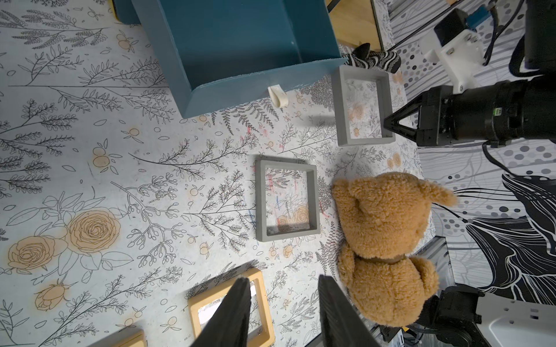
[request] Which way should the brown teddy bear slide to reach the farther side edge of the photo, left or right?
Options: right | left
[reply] left
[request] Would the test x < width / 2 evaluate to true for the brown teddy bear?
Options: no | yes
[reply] no
